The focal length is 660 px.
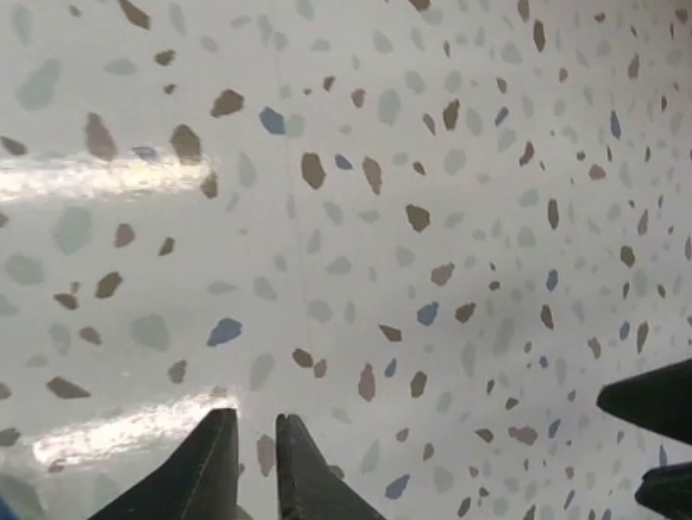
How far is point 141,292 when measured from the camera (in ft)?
0.941

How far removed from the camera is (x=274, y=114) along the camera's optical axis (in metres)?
0.334

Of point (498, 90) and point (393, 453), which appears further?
point (498, 90)

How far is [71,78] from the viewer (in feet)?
0.893

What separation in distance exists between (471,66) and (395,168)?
93 millimetres

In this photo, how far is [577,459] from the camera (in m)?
0.486

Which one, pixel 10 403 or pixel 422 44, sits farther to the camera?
pixel 422 44

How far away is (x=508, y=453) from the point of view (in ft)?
1.435

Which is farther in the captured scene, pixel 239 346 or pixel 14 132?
pixel 239 346

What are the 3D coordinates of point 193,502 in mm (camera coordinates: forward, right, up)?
(88, -21, -33)

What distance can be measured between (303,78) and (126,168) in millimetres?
109

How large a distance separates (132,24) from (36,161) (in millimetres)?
76

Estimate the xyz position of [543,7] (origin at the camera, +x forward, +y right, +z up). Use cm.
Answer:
(46.9, 13.2, 16.9)

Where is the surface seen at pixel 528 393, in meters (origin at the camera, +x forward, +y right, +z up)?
(0.452, 0.123, -0.091)

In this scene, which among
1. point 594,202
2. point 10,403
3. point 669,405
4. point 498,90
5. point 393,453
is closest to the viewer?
point 10,403

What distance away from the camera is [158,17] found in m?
0.297

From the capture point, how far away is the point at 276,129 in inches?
13.15

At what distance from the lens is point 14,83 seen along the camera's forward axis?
0.846ft

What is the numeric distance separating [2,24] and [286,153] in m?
0.138

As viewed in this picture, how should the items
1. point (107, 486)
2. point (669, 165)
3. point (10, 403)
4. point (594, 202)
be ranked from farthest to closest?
point (669, 165)
point (594, 202)
point (107, 486)
point (10, 403)

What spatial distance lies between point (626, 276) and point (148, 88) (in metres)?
0.395

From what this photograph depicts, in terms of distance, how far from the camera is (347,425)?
1.166 feet

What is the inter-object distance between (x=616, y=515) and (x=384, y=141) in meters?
0.355
